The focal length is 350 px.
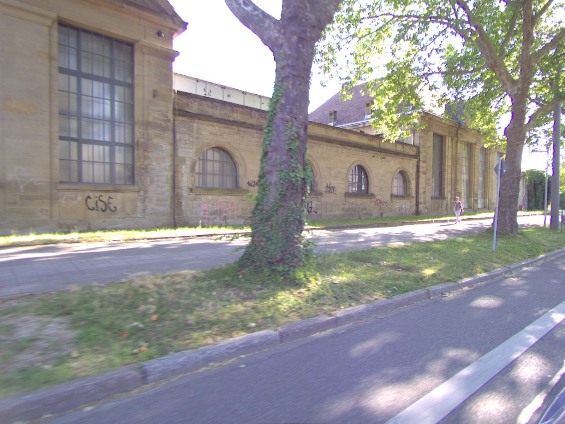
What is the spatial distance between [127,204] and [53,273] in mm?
7528

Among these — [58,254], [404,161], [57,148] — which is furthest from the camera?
[404,161]

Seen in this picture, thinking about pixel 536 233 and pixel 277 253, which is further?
pixel 536 233

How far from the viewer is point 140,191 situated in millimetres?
13583

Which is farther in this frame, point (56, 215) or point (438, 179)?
point (438, 179)

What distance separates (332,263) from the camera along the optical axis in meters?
7.78

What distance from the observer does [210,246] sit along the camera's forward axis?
372 inches

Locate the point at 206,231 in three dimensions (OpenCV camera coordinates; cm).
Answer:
(-259, 63, 1220)

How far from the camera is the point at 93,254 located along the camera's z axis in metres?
7.79

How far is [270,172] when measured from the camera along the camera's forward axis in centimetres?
585

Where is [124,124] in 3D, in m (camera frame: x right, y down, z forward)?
(-6.01, -3.24, 13.65)

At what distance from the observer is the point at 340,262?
7827mm

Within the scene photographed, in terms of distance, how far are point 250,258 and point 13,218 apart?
9.32m

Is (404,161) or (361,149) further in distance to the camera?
(404,161)

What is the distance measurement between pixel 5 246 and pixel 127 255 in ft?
10.1

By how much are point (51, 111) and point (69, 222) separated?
3511 millimetres

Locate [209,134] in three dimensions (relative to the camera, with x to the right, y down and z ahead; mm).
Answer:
(-3160, -3267, 15511)

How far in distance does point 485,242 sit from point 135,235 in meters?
11.3

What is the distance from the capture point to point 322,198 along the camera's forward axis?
2019 cm

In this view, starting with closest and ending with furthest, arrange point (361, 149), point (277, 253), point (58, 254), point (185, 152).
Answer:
point (277, 253) → point (58, 254) → point (185, 152) → point (361, 149)

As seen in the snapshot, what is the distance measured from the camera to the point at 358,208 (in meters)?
22.4

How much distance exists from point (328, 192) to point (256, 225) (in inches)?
589

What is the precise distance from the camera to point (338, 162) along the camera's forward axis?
21049 mm
